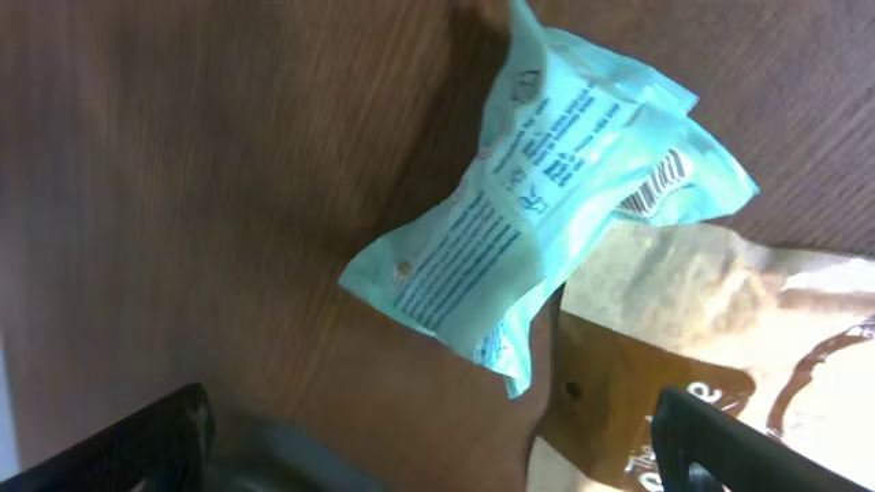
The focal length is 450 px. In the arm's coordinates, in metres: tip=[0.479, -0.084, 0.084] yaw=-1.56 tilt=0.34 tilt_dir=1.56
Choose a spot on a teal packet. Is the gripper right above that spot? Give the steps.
Teal packet: at (588, 129)
Going straight down, the gripper lands at: (477, 314)
Error right in the image: about 0.023 m
Error up in the image: about 0.054 m
Image right, in the arm's axes = (cos(yaw), sin(yaw)) = (cos(-1.56), sin(-1.56)) = (0.011, -1.000)
Image up, in the arm's axes = (-sin(yaw), cos(yaw)) = (1.000, 0.011)
Move = error right * image right + error up * image up = 0.023 * (0.011, -1.000) + 0.054 * (1.000, 0.011) = (0.054, -0.022) m
Goal = tip + move = (0.479, -0.084) + (0.054, -0.022) = (0.533, -0.106) m
Distance to move = sqrt(0.054^2 + (-0.022)^2) = 0.058 m
Lined up (within 0.02 m)? 0.058 >= 0.02, so no
